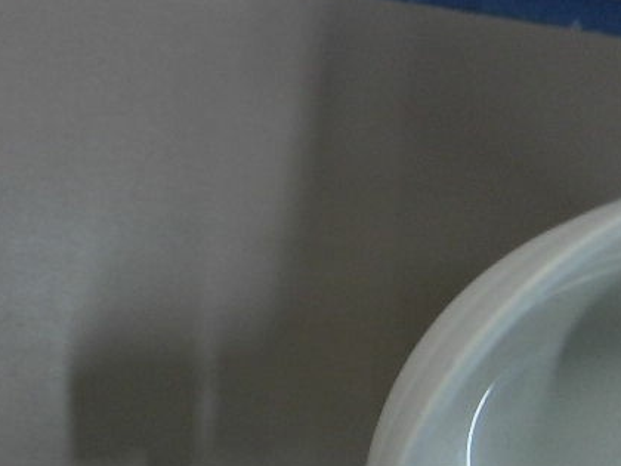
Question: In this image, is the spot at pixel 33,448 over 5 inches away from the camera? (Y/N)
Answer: Y

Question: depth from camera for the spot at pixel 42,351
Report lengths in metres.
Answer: It's 0.164 metres away.

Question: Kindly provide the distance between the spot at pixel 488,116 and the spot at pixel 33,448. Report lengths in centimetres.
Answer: approx 14.1 centimetres

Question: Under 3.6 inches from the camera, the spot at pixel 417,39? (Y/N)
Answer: N

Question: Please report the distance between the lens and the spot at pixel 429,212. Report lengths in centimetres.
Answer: The camera is 17.5 centimetres from the spot at pixel 429,212.

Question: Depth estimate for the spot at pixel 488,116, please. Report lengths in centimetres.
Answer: Approximately 17.5 centimetres.

